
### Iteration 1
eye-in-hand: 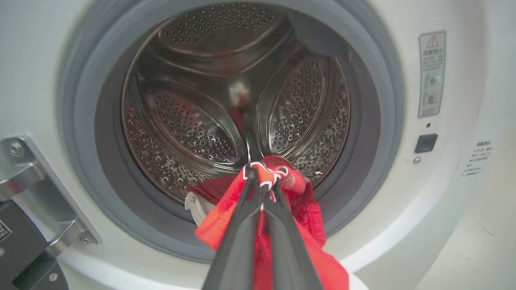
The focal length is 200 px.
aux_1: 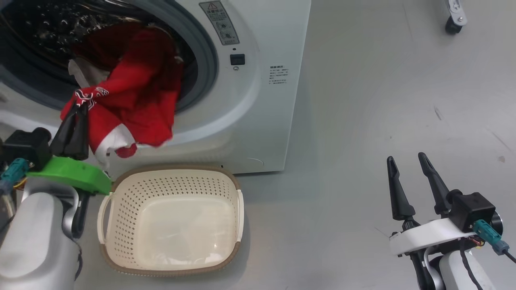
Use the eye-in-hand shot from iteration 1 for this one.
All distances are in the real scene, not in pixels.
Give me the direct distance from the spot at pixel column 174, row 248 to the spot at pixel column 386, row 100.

Around 29.4 centimetres

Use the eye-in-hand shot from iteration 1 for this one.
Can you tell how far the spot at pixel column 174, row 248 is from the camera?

Around 24.8 centimetres


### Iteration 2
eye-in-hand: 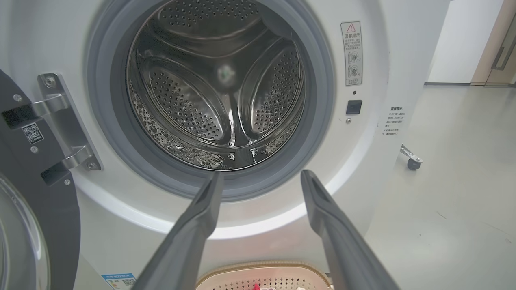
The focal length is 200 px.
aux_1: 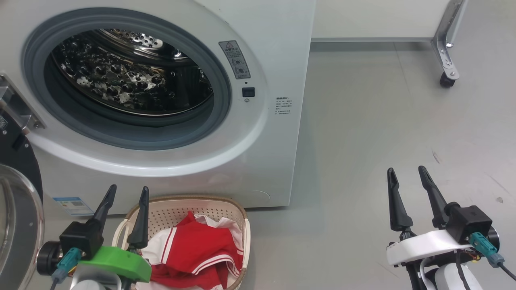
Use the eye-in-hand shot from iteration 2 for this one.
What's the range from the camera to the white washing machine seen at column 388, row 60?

Around 25.7 centimetres

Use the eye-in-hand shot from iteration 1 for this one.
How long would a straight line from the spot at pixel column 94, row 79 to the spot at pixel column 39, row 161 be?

Around 9.8 centimetres

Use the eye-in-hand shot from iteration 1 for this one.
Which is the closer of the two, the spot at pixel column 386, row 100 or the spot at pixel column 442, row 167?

The spot at pixel column 386, row 100

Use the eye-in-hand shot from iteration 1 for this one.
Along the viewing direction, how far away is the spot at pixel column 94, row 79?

Around 16.0 centimetres

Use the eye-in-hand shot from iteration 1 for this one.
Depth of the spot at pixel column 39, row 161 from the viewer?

Around 17.2 centimetres

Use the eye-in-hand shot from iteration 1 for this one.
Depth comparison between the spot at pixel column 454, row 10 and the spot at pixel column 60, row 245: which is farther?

The spot at pixel column 60, row 245

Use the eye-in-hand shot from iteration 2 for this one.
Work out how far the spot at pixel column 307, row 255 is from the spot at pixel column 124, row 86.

Around 50.8 centimetres

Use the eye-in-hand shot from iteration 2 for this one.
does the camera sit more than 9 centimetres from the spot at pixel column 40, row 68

Yes

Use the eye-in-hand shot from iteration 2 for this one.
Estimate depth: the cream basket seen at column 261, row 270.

Around 40.6 centimetres

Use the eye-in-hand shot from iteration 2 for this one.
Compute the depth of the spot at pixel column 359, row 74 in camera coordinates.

Around 27.5 centimetres

